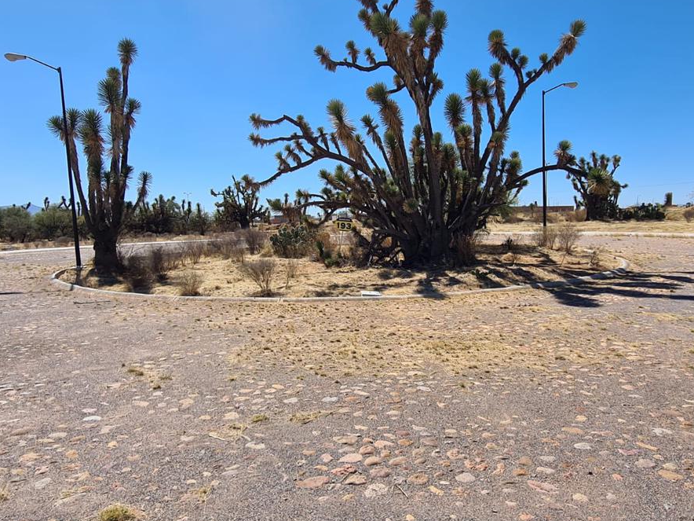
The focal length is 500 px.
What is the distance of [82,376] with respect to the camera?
5.42m

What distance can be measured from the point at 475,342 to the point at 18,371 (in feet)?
17.9

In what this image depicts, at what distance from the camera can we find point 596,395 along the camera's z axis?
4.50 metres

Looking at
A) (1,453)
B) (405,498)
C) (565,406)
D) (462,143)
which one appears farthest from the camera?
(462,143)

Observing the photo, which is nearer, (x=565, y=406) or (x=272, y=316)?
(x=565, y=406)

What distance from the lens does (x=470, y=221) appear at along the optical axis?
609 inches

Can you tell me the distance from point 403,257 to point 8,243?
97.0ft

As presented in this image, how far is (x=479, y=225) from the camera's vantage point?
18.2 meters

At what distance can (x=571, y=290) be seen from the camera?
34.8ft

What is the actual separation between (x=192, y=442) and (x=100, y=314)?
6481 mm

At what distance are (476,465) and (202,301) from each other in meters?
8.19

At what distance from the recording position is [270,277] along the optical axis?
41.6ft

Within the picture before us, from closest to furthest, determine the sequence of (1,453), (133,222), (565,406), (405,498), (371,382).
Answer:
(405,498) < (1,453) < (565,406) < (371,382) < (133,222)

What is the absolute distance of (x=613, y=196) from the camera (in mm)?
38681

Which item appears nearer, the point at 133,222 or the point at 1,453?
the point at 1,453

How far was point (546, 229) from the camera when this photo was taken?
1963 cm

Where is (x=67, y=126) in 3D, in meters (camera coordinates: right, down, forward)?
(-9.54, -4.57, 16.98)

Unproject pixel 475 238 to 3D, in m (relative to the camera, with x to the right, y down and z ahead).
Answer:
(4.44, -0.77, 17.36)

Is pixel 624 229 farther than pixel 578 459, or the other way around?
pixel 624 229

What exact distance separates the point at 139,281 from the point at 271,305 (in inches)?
208

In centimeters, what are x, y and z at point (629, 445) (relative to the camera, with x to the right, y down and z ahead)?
(196, 129, 351)

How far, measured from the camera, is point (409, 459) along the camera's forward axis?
134 inches

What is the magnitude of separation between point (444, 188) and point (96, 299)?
10131 mm
